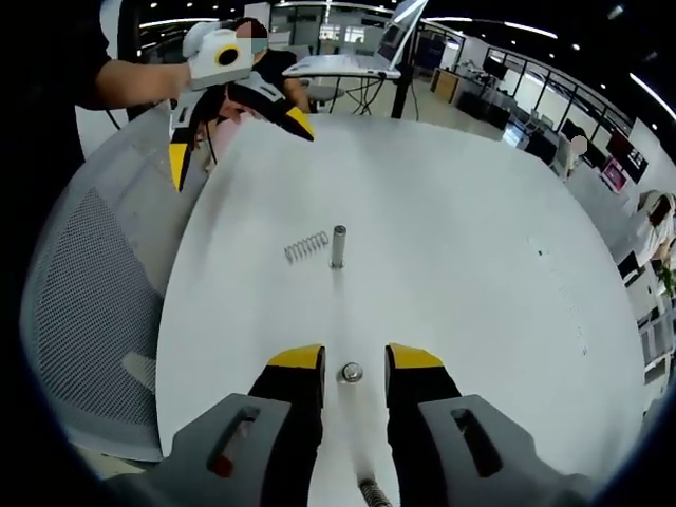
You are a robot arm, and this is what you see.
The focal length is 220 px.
Input: Tell me how far into the scene the spot at (x=394, y=116) sits, measured from the camera. Give it in m.
Output: Around 0.640 m.
Input: What's the as-the-crow-flies distance from the spot at (x=476, y=138) to the spot at (x=365, y=421) in m?
Output: 0.783 m
Input: Which of these two is further from the camera: the spot at (x=407, y=340), the spot at (x=365, y=421)?
Output: The spot at (x=407, y=340) is farther.
Input: Work out how far the spot at (x=394, y=116) is from the spot at (x=250, y=304). Give it in m.
Output: Close to 0.707 m.
